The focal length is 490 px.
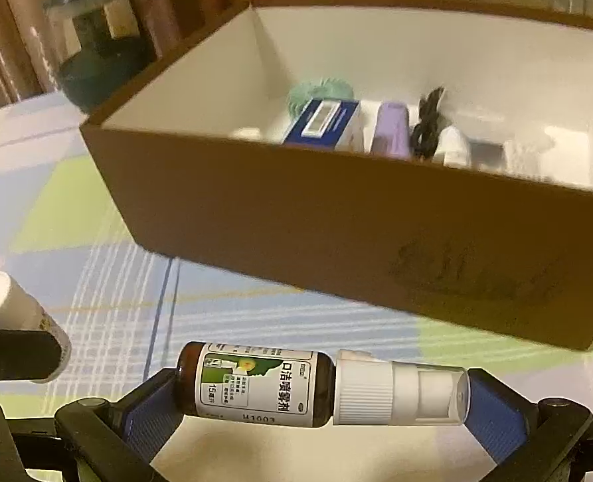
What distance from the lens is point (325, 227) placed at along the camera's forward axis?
27.4 centimetres

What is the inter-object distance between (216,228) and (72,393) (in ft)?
0.489

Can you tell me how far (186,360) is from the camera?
5.05 inches

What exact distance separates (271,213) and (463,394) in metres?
0.181

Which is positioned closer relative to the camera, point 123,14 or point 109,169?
point 109,169

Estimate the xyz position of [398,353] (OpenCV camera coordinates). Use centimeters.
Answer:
(6.0, 6.6, 28.3)

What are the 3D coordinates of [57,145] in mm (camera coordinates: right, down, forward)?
(-288, -116, 543)

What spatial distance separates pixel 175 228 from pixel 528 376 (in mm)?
247

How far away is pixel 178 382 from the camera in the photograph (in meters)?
0.125

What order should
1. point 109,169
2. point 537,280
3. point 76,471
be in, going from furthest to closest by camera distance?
point 109,169 → point 537,280 → point 76,471

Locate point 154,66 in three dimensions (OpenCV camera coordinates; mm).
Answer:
(-113, -138, 364)

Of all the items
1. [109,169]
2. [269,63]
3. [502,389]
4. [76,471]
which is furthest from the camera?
[269,63]

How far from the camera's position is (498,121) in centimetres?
42.9

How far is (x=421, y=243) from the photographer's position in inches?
9.86

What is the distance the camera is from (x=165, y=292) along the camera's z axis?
35.1 cm

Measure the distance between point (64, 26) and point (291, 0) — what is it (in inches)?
10.89

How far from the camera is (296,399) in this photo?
0.123 meters

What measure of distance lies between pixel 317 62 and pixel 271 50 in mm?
49

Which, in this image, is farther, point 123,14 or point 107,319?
point 123,14

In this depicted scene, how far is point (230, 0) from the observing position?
1.758 ft

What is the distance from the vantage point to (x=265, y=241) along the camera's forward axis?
1.010ft

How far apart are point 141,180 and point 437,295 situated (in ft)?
0.657

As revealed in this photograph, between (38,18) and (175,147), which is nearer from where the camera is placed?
(175,147)
